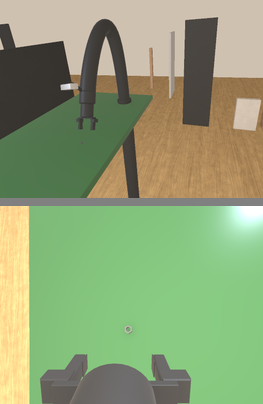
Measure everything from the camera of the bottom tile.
the nut at (126, 327) camera range = 22.7 centimetres
farther object (the spot at (192, 233) | the spot at (107, 219)) = the spot at (107, 219)
distance from camera to the spot at (39, 392) = 22.8 centimetres
